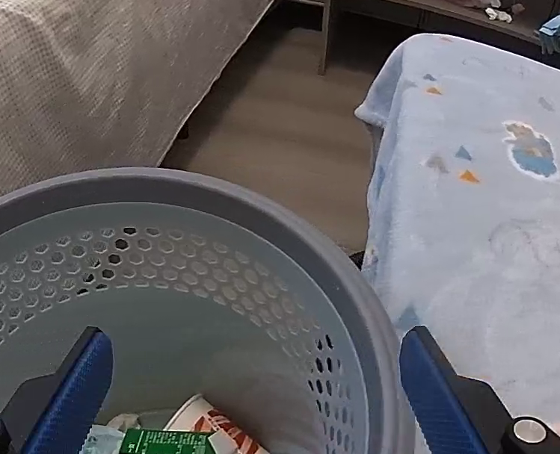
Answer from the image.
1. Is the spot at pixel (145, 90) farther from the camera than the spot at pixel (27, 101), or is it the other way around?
spot at pixel (145, 90)
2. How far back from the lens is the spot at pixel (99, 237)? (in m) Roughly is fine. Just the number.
0.27
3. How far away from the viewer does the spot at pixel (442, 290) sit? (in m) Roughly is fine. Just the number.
0.24
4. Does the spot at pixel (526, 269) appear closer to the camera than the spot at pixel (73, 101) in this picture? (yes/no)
Yes.
